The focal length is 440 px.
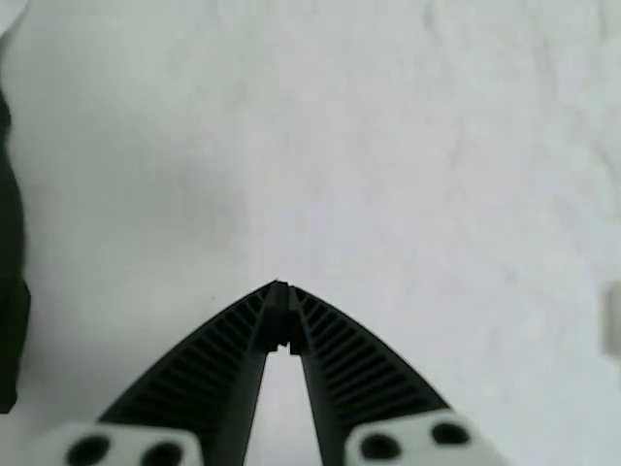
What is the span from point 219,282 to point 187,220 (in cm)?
2.8

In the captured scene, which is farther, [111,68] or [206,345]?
[111,68]

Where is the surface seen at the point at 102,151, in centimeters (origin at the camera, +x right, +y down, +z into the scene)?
(-8.1, -3.2, 17.1)

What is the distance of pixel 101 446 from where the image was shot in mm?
73

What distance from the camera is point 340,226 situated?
0.168 m

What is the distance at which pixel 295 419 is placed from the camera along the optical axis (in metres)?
0.183

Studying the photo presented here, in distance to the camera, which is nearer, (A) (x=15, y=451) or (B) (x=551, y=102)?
(B) (x=551, y=102)

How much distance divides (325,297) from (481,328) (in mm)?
61

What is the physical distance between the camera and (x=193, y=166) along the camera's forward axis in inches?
6.65

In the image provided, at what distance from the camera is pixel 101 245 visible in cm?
17.8

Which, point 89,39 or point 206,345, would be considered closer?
point 206,345

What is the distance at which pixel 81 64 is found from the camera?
0.545 ft

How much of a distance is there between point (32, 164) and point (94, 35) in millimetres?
56

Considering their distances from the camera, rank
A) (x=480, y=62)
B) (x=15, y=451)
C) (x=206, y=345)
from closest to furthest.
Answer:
(x=206, y=345) < (x=480, y=62) < (x=15, y=451)

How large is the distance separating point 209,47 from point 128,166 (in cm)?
5.5

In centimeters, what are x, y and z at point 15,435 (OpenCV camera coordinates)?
(-13.3, 9.1, 19.7)

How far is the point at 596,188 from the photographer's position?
0.159m

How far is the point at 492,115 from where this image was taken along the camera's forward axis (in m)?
0.156

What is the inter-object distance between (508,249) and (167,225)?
131 millimetres

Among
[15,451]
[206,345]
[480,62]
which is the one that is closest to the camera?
[206,345]

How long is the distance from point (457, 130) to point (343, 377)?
10.5 cm

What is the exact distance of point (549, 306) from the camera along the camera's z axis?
6.54 inches

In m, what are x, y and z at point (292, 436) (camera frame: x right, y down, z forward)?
(-0.007, 0.085, 0.184)
